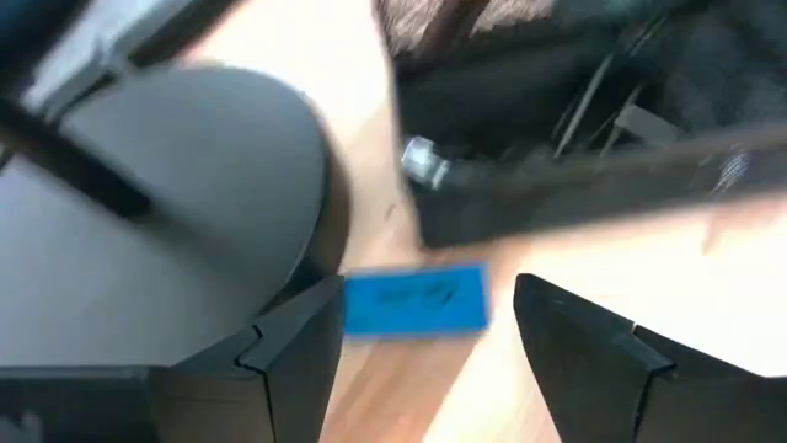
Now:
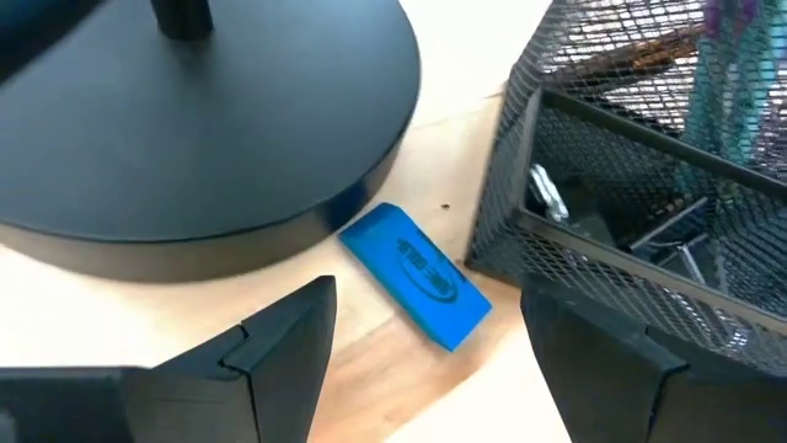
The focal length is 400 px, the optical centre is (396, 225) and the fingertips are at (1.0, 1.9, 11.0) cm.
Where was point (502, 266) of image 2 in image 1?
[457, 234]
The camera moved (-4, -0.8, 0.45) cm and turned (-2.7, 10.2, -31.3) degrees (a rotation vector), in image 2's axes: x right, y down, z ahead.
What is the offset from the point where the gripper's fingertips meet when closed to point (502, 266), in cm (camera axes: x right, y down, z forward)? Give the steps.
In image 1: (457, 234)
Lens distortion: small
With the camera's turn undone = (457, 234) rotated by (2.7, -10.2, 31.3) degrees = (380, 227)
Shift in x = 380 − 502 = -122 px
Pixels from centre = 380 − 396 = -16 px
Depth = (focal length × move right − pixels from centre × move ahead) ÷ shift = (400 × (-4) − (-16) × 0.45) ÷ (-122) = (-1600 − (-7.2)) ÷ (-122) = -1592.8 ÷ (-122) = 13.1 cm
Right of the camera = (x − centre x) × depth ÷ focal length = (502 − 396) × 13.1 ÷ 400 = 3.5 cm
Down from the camera = (y − centre y) × depth ÷ focal length = (266 − 225) × 13.1 ÷ 400 = 1.3 cm
Offset = (right, down, depth) − fingertips = (3.5, 1.3, 13.1) − (1.0, 1.9, 11.0) = (2.5, -0.6, 2.1) cm
Would the fingertips close on that exact spot? no
